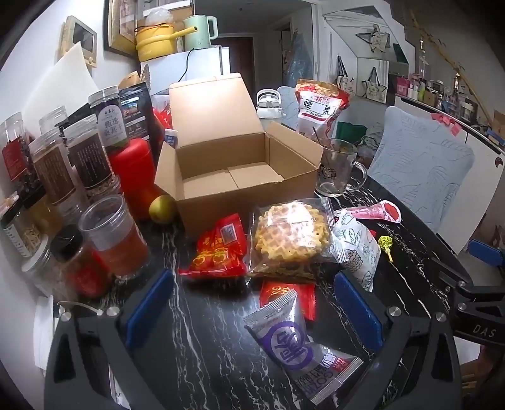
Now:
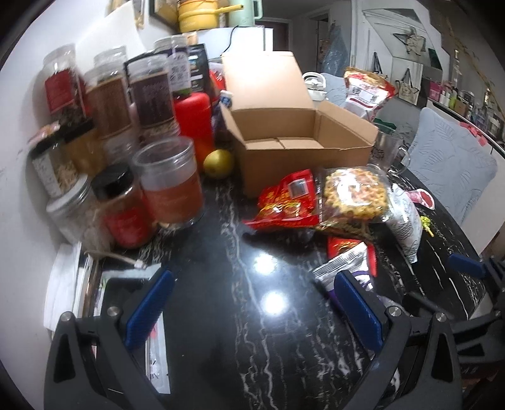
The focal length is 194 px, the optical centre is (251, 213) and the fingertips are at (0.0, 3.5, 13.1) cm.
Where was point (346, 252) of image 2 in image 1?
[276, 300]
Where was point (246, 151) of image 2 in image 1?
[177, 201]
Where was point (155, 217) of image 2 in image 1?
[108, 269]
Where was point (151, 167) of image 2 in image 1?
[92, 232]
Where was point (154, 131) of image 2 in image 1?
[95, 191]
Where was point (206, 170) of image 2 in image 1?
[151, 217]
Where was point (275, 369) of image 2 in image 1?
[212, 406]
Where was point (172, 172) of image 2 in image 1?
[110, 234]
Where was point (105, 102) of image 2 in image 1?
[48, 172]
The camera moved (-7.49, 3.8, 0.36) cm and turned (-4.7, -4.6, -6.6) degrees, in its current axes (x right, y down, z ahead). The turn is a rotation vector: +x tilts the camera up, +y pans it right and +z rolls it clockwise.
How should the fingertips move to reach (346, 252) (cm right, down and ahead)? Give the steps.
Same point in image 1: (276, 300)
Lens distortion: too large to triangulate
Estimated depth ≈ 19.6 cm
Right of the camera ≈ 10.7 cm
Down from the camera ≈ 4.4 cm
Offset = (right, down, depth) − fingertips = (10.7, 4.4, 19.6) − (0.0, 3.5, 13.1) = (10.7, 0.9, 6.5) cm
Between the fingers? no
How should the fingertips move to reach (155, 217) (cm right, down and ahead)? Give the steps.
Same point in image 1: (108, 269)
Lens distortion: too large to triangulate
Estimated depth ≈ 25.5 cm
Right of the camera ≈ -13.9 cm
Down from the camera ≈ 0.6 cm
Offset = (right, down, depth) − fingertips = (-13.9, 0.6, 25.5) − (0.0, 3.5, 13.1) = (-13.9, -2.9, 12.4) cm
Between the fingers? no
